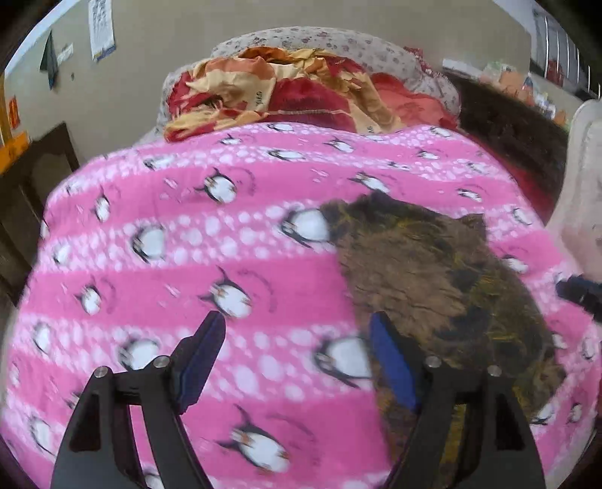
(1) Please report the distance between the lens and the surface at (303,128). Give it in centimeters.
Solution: 41.4 cm.
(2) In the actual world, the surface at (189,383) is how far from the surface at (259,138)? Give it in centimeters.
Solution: 37.1 cm.
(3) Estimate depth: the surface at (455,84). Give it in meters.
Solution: 0.709 m.
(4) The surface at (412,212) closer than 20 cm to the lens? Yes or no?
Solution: No.
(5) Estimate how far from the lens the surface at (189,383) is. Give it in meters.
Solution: 0.066 m.
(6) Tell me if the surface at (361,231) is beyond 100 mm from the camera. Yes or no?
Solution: Yes.
